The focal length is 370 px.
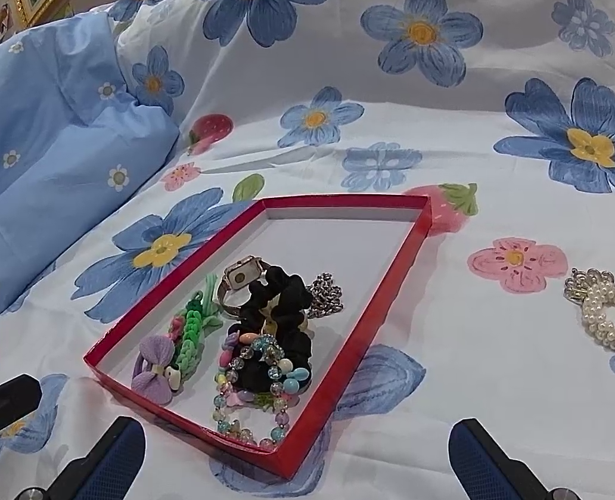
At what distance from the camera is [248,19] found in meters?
0.555

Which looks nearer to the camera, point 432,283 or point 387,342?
point 387,342

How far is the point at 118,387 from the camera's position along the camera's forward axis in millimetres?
220

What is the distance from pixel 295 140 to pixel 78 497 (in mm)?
571

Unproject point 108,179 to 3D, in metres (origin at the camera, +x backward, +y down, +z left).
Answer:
(-0.613, -0.147, 0.370)

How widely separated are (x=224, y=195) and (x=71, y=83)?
57.1cm

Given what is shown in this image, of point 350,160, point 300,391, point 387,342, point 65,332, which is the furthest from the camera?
point 350,160

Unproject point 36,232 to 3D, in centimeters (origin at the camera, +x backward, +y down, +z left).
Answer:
(-51.0, -5.2, 46.4)

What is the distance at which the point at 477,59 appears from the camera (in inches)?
17.91

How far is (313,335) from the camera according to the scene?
0.839 ft

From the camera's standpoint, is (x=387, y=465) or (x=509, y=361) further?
(x=509, y=361)

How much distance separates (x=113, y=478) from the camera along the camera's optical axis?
75 millimetres

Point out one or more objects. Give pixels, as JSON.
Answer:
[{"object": "pearl bracelet", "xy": [614, 310]}, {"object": "watch", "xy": [240, 276]}, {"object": "purple bow tie", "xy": [155, 367]}, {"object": "green braided band", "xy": [191, 344]}, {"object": "coloured bead bracelet", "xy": [251, 401]}, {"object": "shallow red box", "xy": [349, 334]}]

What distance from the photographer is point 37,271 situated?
505 millimetres

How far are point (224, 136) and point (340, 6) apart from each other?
0.329 metres

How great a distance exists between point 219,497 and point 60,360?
23.1 centimetres

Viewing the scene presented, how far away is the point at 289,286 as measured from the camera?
241mm

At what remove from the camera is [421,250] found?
0.316m
